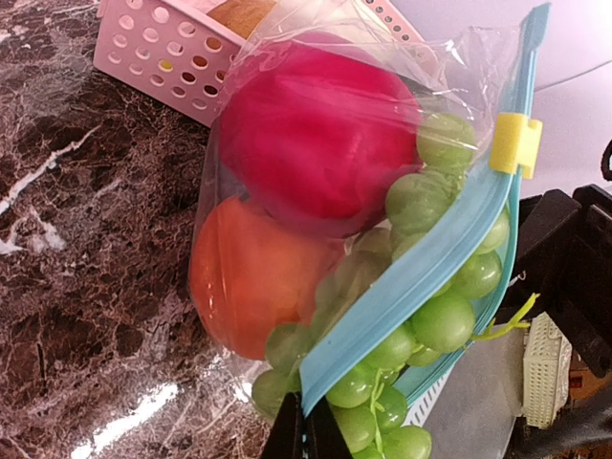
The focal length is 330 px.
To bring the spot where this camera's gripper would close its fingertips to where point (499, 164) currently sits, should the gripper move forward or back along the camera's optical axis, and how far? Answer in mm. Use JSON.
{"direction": "back", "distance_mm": 29}

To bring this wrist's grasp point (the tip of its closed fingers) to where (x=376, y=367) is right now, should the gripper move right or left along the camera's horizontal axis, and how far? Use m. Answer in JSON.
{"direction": "right", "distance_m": 0.021}

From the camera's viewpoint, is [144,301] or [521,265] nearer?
[521,265]

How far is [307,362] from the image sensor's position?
3.11 inches

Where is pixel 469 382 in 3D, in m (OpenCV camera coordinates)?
(0.241, 0.211, 0.382)

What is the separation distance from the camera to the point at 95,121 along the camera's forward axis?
0.156 meters

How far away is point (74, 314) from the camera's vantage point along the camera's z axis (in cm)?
13.3

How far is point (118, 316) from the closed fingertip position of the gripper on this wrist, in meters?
0.111

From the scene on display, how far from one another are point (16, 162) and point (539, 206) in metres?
0.253

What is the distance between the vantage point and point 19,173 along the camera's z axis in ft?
0.409

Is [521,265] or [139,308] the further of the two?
[139,308]

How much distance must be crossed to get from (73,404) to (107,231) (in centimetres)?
9.3

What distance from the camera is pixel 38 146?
0.437 feet

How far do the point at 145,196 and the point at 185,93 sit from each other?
0.064 metres

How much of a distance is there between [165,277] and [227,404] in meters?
0.084

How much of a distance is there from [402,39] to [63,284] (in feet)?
1.203

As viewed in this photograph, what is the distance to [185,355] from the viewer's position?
0.167 metres

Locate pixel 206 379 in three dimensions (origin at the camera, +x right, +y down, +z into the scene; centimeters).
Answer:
(-5.3, 8.5, 17.1)

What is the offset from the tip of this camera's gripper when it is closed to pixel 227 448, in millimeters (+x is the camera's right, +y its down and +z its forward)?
(-45, 78, 74)

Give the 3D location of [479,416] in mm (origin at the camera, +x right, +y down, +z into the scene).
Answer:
(279, 285, 394)

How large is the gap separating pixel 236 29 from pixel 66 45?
0.111 meters

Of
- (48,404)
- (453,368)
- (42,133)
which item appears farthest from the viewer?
(453,368)

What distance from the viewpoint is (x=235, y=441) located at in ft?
0.562

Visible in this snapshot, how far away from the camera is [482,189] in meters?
0.065

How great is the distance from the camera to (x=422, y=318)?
0.084m

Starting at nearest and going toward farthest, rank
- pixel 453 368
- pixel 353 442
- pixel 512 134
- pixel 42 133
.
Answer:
1. pixel 512 134
2. pixel 353 442
3. pixel 42 133
4. pixel 453 368

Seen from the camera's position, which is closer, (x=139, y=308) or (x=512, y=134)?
(x=512, y=134)
